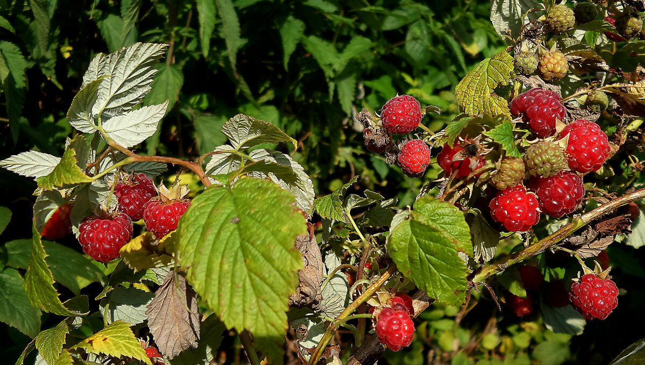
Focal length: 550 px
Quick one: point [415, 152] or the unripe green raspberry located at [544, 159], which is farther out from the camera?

point [415, 152]

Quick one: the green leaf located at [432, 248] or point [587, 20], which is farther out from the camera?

point [587, 20]

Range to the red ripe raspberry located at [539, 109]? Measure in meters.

0.211

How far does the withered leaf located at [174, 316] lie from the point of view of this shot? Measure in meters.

0.219

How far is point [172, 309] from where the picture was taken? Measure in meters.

0.218

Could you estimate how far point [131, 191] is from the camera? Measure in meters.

0.236

